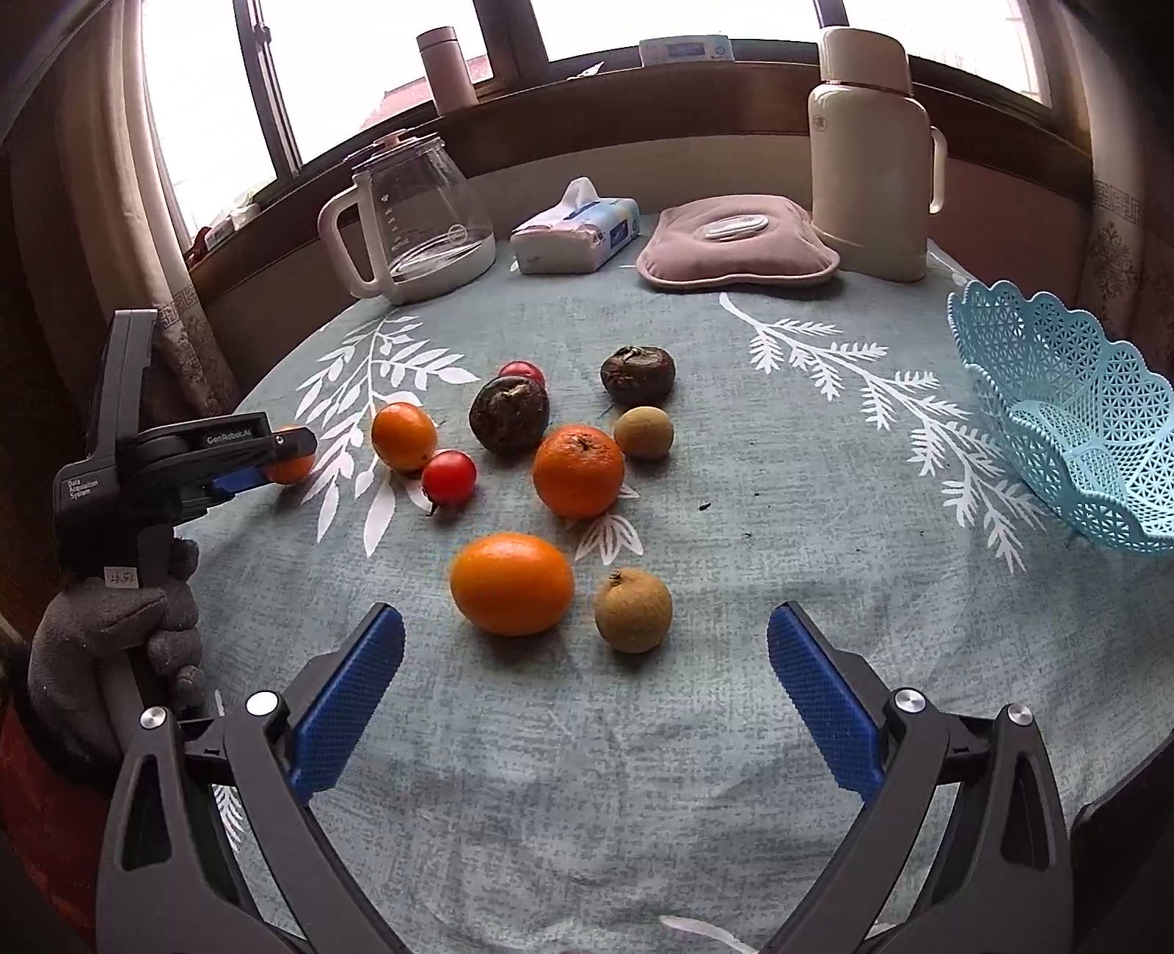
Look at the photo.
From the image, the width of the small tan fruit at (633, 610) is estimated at 2.5 cm.
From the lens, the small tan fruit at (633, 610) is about 13.7 cm away.
